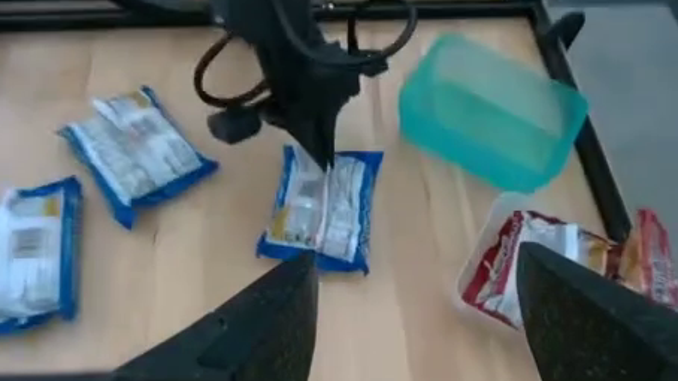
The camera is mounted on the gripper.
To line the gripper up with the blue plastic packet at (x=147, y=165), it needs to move 23.9 cm left.
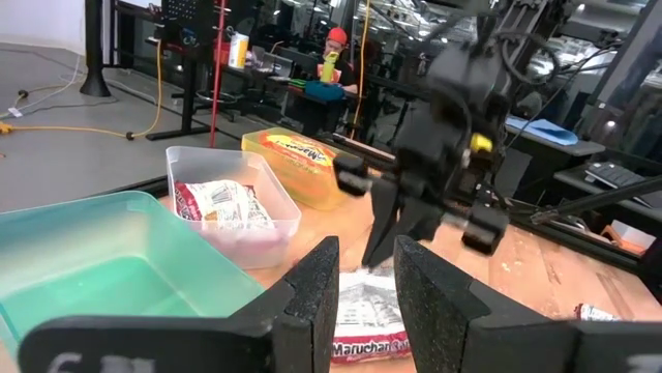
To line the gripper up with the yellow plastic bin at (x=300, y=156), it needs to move 6.4 cm left.
